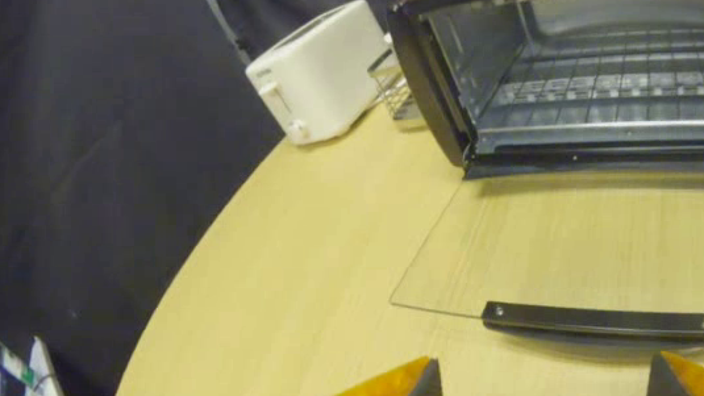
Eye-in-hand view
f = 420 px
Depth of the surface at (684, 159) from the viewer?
Somewhere near 24.5 cm.
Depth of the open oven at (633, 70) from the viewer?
Somewhere near 33.8 cm.
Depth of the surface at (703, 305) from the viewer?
Somewhere near 18.8 cm.
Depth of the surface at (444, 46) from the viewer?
Somewhere near 30.0 cm.
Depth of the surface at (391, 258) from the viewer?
Somewhere near 38.3 cm.
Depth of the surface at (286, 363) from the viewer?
Somewhere near 35.4 cm.
